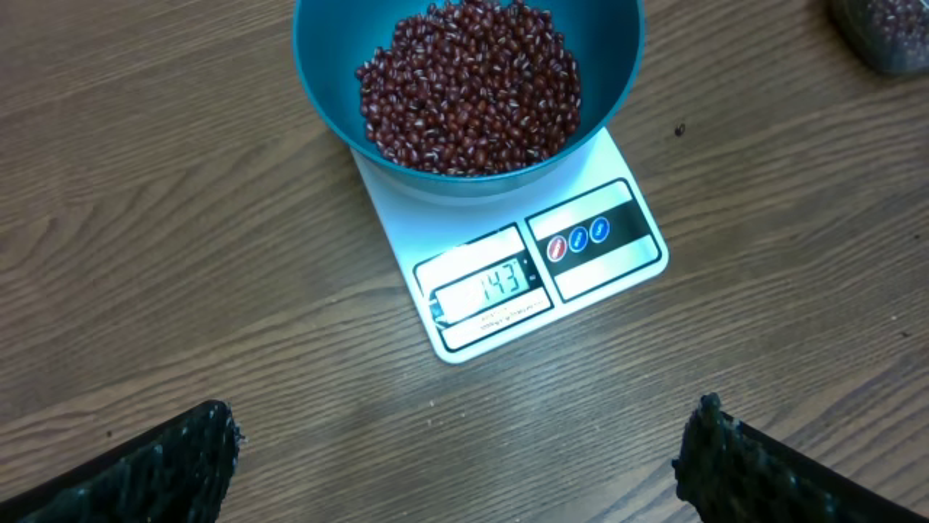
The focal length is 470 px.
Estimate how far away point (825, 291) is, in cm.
29.2
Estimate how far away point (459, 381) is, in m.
0.28
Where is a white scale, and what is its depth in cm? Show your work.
Location: (514, 259)
Endpoints: (398, 261), (626, 166)
Size in the image = sqrt((626 - 398)^2 + (261 - 166)^2) = 247 px
True size ≈ 15.1 cm
Depth = focal length * true size / size in the image = 470 * 15.1 / 247 = 28.7 cm
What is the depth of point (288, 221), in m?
0.31
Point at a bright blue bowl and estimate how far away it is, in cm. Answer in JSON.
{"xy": [340, 28], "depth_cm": 25.8}
